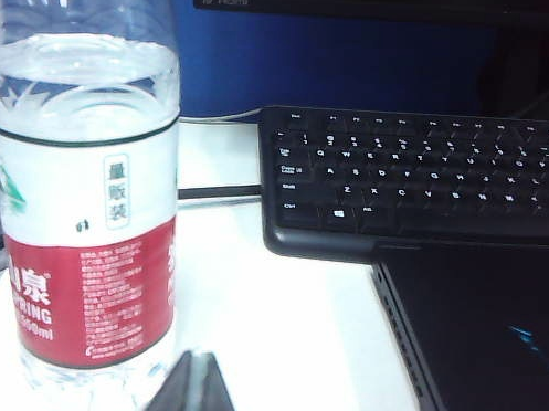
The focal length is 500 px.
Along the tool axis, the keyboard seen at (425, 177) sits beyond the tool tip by 24.5 cm.
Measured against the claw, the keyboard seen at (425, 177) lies right.
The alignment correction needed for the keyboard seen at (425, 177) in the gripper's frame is 13.5 cm right and 10.9 cm down.
